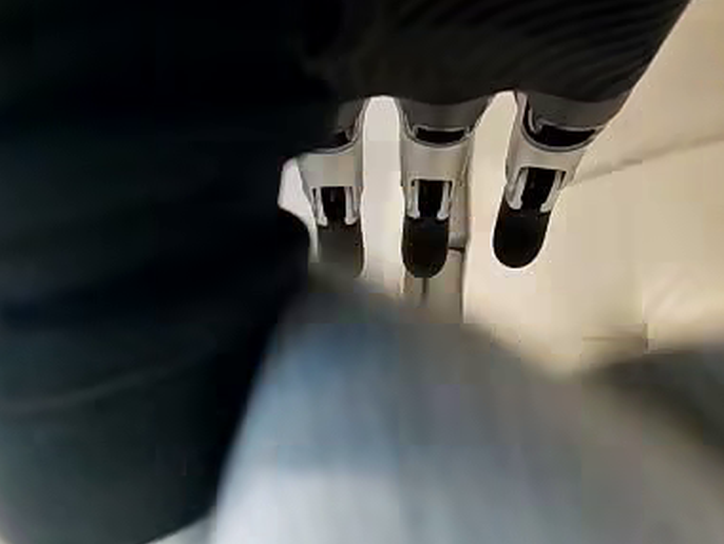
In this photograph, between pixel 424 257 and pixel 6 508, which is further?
pixel 424 257

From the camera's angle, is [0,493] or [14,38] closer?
[14,38]

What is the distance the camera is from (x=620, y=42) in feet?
0.290

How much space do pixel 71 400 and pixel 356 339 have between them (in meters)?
0.034

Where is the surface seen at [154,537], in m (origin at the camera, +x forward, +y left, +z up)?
(0.076, 0.028, -0.036)

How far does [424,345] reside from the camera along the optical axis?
73 millimetres

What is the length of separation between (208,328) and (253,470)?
0.063ft

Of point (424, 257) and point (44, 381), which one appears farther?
point (424, 257)

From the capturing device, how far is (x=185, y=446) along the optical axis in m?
0.070

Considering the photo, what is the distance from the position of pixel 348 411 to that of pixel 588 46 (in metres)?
0.065

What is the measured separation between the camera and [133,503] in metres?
0.073

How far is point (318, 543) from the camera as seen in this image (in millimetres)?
58

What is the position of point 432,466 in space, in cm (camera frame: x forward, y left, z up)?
(5.8, -0.7, -2.0)

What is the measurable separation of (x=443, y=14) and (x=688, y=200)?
48.2 centimetres

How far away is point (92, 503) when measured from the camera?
0.236 ft

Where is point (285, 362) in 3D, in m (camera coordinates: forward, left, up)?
(0.076, 0.010, -0.012)

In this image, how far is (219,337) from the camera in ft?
0.216

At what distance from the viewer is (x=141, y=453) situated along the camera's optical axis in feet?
0.228

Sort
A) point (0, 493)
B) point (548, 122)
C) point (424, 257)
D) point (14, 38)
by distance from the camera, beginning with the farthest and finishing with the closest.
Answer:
point (424, 257) > point (548, 122) > point (0, 493) > point (14, 38)

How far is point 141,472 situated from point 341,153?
9.4cm

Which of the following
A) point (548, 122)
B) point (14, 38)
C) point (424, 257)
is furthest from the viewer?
point (424, 257)

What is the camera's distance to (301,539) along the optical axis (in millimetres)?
59

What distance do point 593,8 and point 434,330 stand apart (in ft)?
0.157
